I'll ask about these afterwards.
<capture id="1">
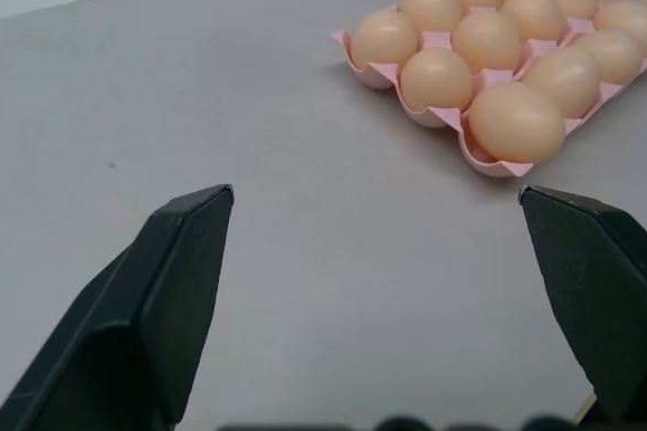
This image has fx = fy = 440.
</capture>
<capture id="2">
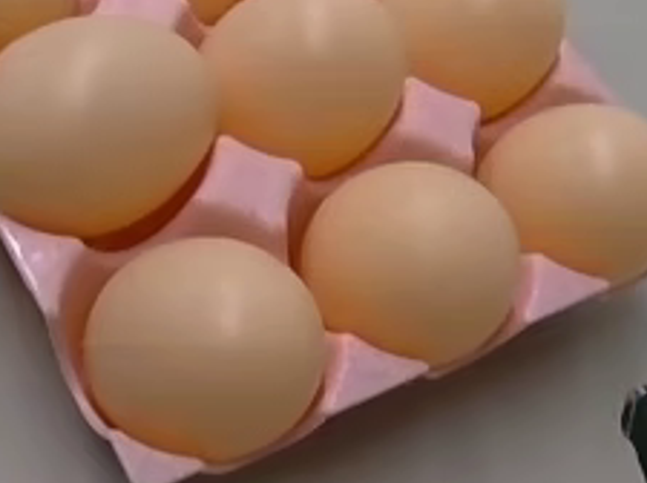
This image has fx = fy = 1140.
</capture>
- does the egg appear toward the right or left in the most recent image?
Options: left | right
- left
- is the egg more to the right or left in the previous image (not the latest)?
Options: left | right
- right
